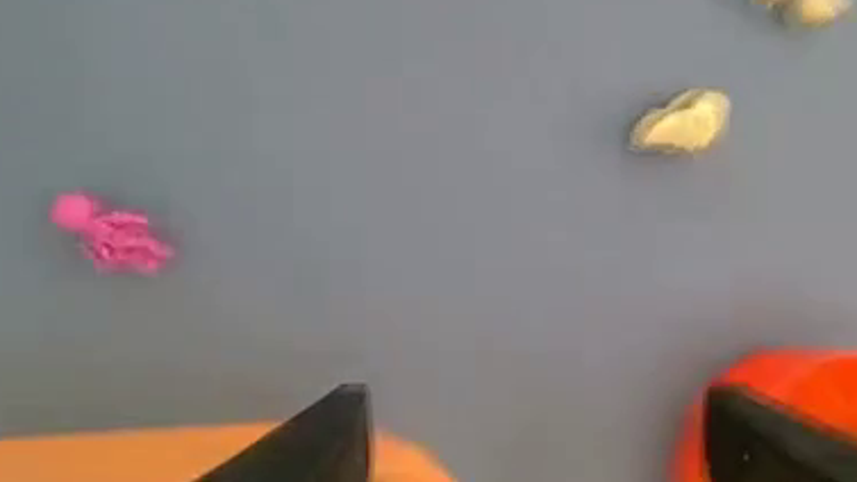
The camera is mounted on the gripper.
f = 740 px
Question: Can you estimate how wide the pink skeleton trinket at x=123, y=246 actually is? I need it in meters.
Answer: Approximately 0.019 meters

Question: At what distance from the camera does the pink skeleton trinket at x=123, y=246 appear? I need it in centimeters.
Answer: Approximately 22.6 centimeters

